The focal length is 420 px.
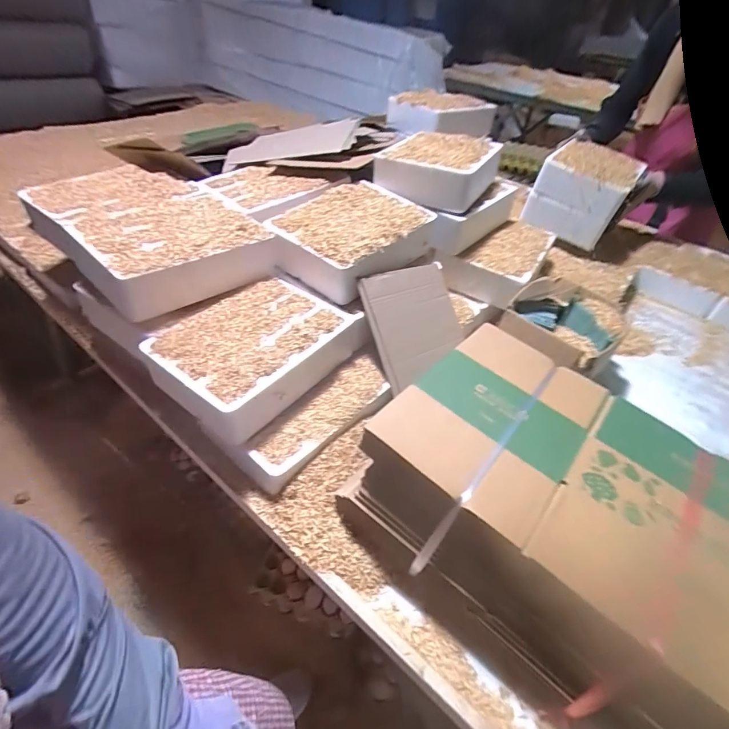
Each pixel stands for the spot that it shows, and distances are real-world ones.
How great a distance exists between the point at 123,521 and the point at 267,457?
1063 millimetres

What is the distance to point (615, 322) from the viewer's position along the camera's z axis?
0.718 m

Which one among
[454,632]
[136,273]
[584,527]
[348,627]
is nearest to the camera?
[584,527]

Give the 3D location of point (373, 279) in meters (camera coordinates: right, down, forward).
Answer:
(0.014, -0.135, 0.660)

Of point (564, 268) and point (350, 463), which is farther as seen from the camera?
point (564, 268)

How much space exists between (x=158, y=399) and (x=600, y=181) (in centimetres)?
96.8

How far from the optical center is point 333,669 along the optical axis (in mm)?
1038

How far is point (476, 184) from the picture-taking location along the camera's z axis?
0.772m

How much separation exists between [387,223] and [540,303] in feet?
1.021

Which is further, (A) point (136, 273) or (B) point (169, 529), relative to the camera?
(B) point (169, 529)

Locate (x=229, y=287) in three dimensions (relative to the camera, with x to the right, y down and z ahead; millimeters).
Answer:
(-218, -125, 671)

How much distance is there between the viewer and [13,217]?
930 millimetres

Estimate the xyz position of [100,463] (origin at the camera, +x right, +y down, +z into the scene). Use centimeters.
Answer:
(-91.5, 34.2, 144.1)

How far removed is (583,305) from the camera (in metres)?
0.724

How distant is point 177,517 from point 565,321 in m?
1.207

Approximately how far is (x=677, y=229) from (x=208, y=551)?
5.376ft

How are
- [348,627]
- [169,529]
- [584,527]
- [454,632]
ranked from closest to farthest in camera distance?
[584,527]
[454,632]
[348,627]
[169,529]

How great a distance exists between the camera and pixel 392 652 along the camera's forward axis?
448 mm

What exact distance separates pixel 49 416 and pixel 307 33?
7.122ft

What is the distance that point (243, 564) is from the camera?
3.792 ft

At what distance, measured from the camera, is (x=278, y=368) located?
54.5 centimetres

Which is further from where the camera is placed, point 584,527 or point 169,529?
point 169,529

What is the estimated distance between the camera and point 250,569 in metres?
1.145
